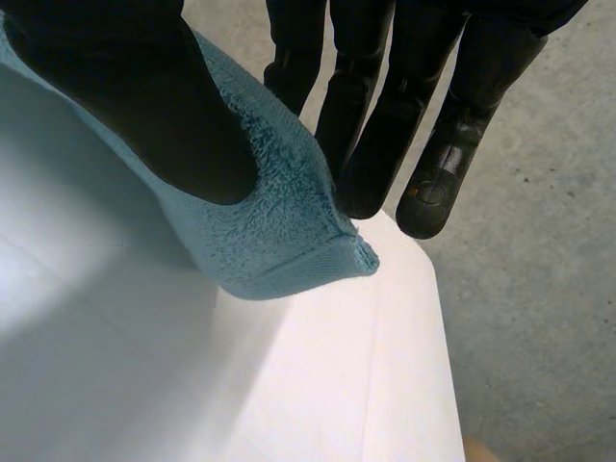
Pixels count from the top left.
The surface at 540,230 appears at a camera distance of 66 centimeters.
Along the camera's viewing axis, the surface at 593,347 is 72 centimeters out.
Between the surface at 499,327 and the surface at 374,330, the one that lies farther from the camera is the surface at 499,327.
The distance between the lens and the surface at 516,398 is 81 centimeters.
